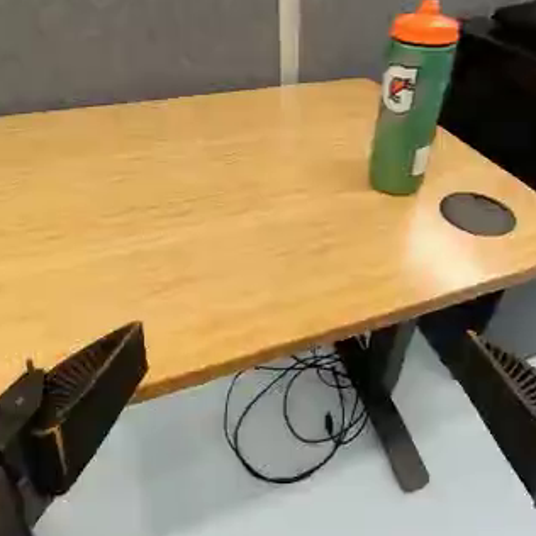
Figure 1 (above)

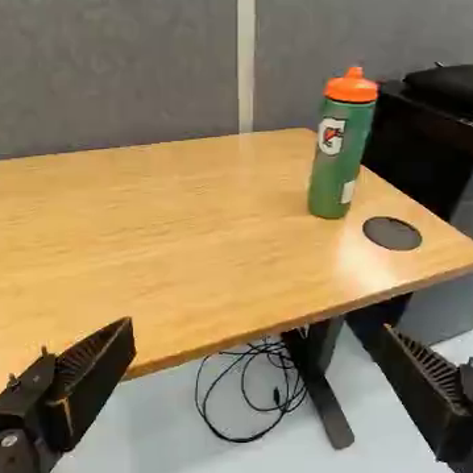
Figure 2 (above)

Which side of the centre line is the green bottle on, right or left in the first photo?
right
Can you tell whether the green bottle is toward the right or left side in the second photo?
right
